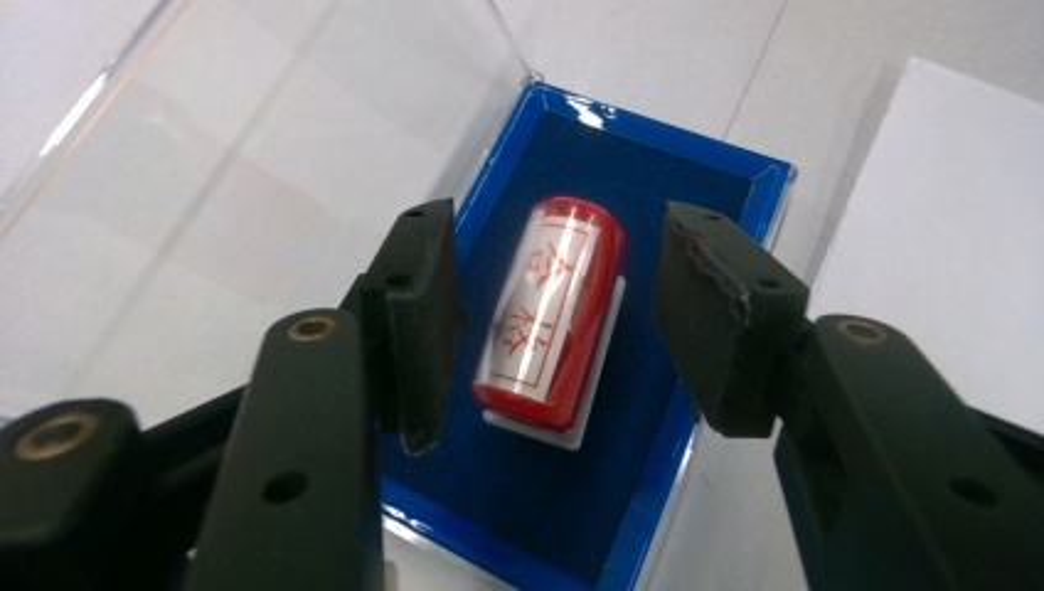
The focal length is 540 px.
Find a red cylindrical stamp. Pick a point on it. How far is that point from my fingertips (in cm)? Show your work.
Where the fingertips would meet: at (545, 272), depth ≈ 10.8 cm
Red cylindrical stamp: at (550, 316), depth ≈ 11.3 cm
Forward = object depth − fingertip depth = 11.3 − 10.8 = 0.5 cm
Right of the fingertips ≈ 0.1 cm
Down from the fingertips ≈ 0.9 cm
Straight-line distance = √(forward² + right² + down²) = √(0.5² + 0.1² + 0.9²) = 1.0 cm
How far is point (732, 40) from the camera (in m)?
0.185
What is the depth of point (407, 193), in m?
0.179
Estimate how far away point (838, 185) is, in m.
0.165
